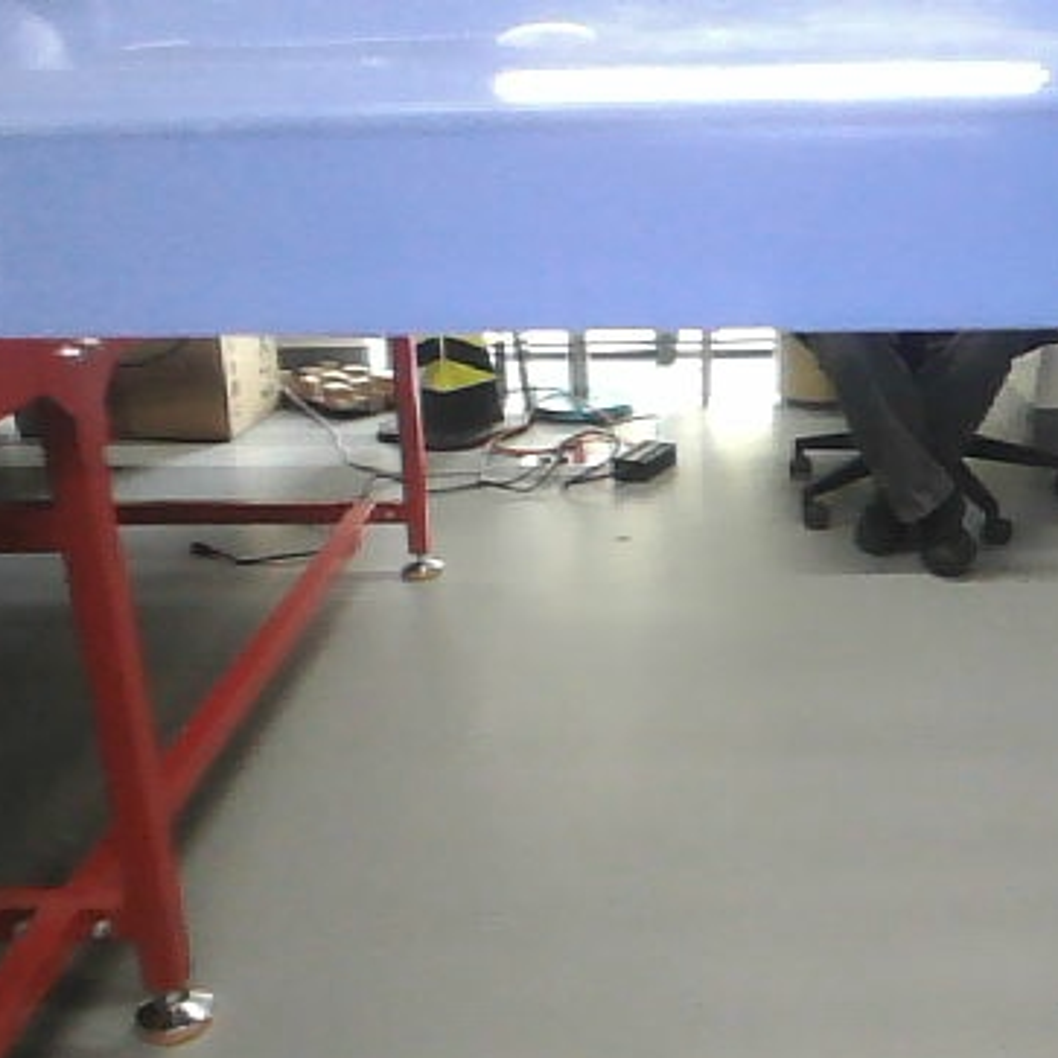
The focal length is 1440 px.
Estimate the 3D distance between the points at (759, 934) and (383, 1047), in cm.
44.4
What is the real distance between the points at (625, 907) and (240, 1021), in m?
0.459
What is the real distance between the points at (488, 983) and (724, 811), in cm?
48.0
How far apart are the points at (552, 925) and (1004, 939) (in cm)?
52.7
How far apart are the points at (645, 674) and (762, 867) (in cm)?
66.1
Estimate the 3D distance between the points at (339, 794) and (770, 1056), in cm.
80.9
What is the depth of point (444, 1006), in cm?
155.5
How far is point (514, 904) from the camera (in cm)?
176.0
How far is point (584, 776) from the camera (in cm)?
202.4
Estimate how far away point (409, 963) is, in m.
1.629
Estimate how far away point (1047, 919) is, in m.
1.676
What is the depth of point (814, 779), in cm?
200.9
